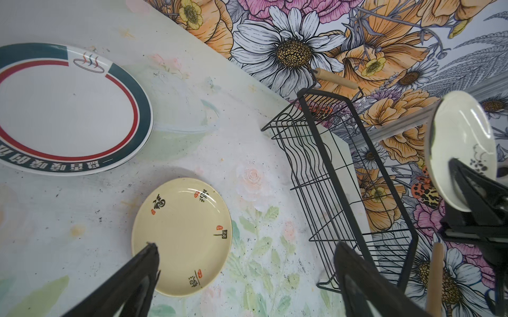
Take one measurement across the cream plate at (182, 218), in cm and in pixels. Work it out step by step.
True span: about 14.9 cm
Edges: (154, 191), (212, 280)
Span in the image = sqrt((212 - 154)^2 + (280 - 191)^2) = 106 px
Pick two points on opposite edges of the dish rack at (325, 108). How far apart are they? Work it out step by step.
True span: about 28.6 cm
Edges: (299, 201), (386, 170)
Span in the image = sqrt((386 - 299)^2 + (201 - 170)^2) = 92 px
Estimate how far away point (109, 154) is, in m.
0.24
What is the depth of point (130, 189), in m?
0.27
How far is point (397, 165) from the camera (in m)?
0.73
